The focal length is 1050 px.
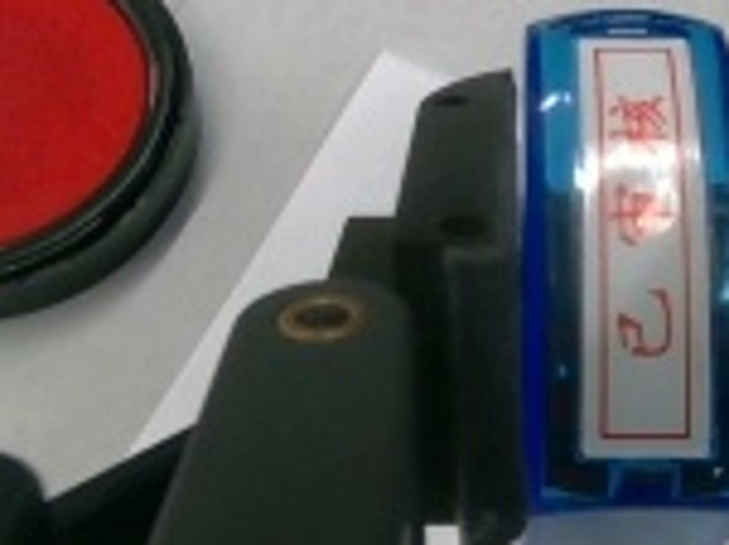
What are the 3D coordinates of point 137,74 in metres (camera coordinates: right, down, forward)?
(-0.036, -0.033, 0.182)

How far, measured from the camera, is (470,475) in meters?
0.09

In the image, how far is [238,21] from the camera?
200 mm

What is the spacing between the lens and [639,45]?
8.6 centimetres

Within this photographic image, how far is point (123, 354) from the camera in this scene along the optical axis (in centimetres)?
17.5

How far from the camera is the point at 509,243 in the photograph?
82 mm

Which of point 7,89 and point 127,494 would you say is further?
point 7,89

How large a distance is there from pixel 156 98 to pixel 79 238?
27 millimetres

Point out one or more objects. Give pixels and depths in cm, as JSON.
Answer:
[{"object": "blue stamp", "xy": [639, 286], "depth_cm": 8.2}]

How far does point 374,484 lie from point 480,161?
0.04m

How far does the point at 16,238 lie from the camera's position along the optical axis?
17.0 centimetres

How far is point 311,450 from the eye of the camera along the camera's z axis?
0.221 feet

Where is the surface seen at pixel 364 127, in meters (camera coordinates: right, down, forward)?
(0.001, -0.026, 0.190)

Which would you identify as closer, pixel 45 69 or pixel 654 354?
pixel 654 354

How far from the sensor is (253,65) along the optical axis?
19.6 centimetres

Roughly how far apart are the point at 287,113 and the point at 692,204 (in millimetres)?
119

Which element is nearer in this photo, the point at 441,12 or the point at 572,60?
the point at 572,60
